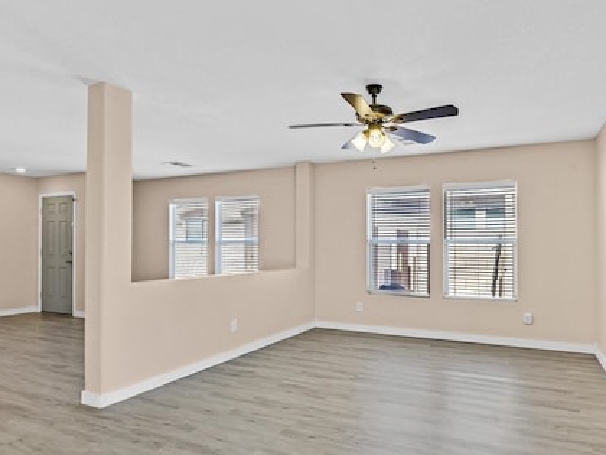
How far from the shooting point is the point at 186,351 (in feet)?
13.7

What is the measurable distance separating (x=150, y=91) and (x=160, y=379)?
2465 mm

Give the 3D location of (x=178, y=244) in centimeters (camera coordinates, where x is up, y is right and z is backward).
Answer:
(-32, -215, -779)

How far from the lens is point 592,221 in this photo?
172 inches

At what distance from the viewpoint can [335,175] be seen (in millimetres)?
6148

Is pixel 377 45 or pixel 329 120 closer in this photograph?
pixel 377 45

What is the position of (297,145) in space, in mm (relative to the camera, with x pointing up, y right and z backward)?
(992, -30, -5151)

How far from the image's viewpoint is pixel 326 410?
3141 millimetres

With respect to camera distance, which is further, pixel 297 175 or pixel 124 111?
pixel 297 175

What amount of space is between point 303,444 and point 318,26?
2497mm

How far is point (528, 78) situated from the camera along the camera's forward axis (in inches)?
112

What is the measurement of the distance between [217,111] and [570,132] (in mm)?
3630

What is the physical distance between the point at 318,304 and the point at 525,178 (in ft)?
11.0

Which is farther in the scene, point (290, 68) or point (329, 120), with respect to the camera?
point (329, 120)

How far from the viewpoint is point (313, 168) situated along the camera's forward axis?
20.7 feet

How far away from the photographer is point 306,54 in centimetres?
269

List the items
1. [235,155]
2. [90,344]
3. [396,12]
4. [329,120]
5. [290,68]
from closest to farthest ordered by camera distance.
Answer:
[396,12] < [290,68] < [90,344] < [329,120] < [235,155]

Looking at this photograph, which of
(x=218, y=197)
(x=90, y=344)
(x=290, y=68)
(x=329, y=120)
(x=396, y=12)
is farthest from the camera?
(x=218, y=197)

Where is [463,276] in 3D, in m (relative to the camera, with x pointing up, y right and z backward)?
(-0.63, 2.09, -5.14)

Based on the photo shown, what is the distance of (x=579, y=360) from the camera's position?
13.4 feet

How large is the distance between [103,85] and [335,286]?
3830 mm

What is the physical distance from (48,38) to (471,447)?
356 centimetres

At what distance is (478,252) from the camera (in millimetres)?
5038
